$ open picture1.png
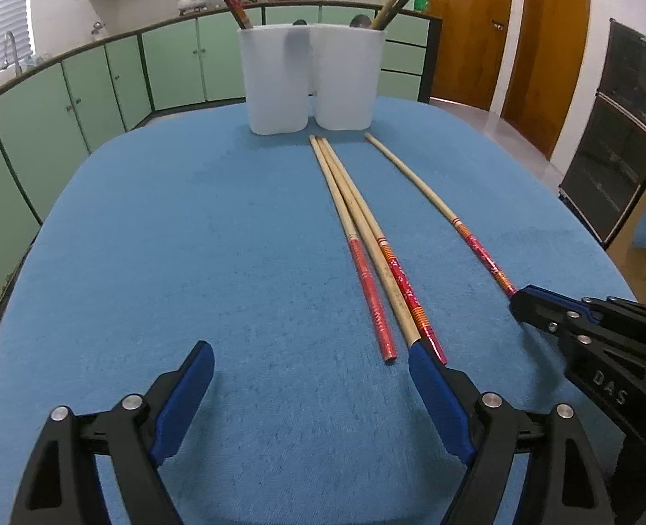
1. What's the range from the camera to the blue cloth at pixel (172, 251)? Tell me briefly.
170mm or so.
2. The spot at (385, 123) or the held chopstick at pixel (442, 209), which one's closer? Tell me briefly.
It's the held chopstick at pixel (442, 209).
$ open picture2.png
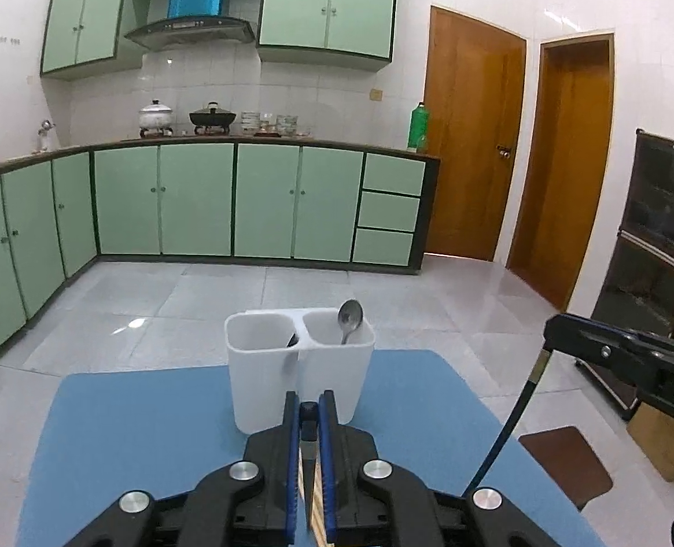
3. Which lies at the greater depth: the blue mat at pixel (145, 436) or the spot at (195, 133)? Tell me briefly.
The spot at (195, 133) is deeper.
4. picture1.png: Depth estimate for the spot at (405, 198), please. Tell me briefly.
Roughly 217mm from the viewpoint.
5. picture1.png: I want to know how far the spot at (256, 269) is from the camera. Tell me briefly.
Somewhere near 164mm.
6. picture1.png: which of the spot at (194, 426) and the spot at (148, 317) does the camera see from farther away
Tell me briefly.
The spot at (148, 317) lies farther out.
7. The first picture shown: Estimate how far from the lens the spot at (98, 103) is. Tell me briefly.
The camera is 1056mm from the spot at (98, 103).
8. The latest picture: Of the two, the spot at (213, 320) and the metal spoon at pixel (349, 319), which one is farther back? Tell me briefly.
Probably the spot at (213, 320).
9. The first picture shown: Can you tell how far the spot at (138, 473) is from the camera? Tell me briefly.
That's 41mm.
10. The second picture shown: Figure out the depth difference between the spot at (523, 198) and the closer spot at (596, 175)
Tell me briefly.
About 677mm further away.
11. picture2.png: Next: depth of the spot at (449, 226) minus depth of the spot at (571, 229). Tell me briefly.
The gap is 567mm.
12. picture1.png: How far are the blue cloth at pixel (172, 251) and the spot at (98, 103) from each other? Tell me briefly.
It's about 1730mm.
